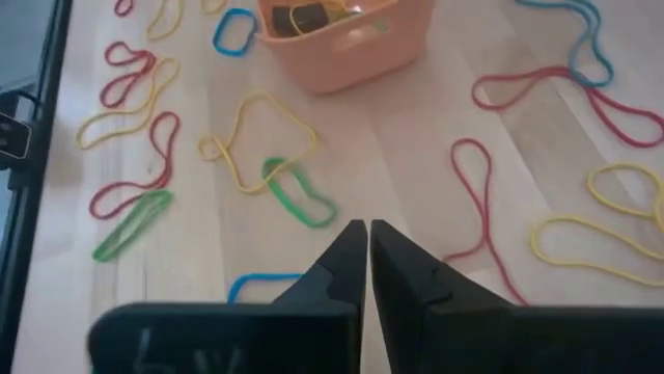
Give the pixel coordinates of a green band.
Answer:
(296, 192)

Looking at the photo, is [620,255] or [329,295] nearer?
[329,295]

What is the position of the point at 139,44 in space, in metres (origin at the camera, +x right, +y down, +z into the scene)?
(-0.222, -0.165, 0.390)

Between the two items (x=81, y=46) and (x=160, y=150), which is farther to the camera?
(x=81, y=46)

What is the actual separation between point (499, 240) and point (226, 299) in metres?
0.195

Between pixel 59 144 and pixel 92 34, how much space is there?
0.160m

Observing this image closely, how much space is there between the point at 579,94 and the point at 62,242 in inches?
17.53

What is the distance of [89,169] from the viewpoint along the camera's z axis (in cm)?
32.8

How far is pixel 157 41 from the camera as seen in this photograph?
385 millimetres

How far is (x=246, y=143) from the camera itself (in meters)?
0.299

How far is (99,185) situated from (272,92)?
0.610 feet

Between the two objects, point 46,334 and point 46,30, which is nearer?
point 46,334

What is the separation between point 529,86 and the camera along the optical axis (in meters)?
0.262

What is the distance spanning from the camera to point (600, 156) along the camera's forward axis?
0.230 metres

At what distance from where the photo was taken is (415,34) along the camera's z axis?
257 millimetres

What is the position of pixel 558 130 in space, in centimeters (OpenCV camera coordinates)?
(16.5, -4.0, 24.3)

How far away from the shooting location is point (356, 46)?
246 mm

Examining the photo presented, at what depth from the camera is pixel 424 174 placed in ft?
0.827

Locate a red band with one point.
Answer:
(482,197)
